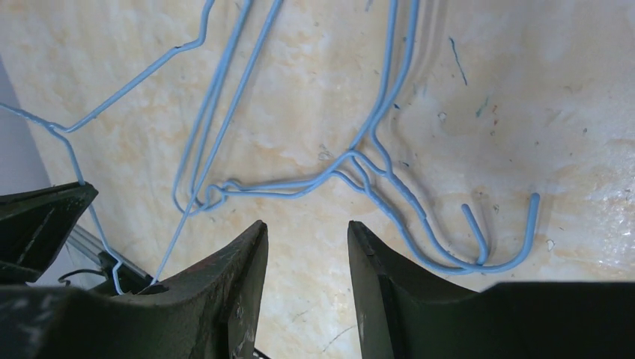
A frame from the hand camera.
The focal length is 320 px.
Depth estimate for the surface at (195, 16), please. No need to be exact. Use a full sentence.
The camera sees the surface at (195, 16) at a depth of 248 mm.

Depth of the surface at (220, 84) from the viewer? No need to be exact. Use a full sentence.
The surface at (220, 84) lies at roughly 255 mm from the camera.

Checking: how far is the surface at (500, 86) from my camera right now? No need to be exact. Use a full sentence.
The distance between the lens and the surface at (500, 86) is 151 mm.

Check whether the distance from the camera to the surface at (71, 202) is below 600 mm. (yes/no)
Yes

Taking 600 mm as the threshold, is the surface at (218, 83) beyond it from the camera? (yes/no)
No

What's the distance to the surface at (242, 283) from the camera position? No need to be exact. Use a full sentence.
The surface at (242, 283) has a depth from the camera of 94 mm.

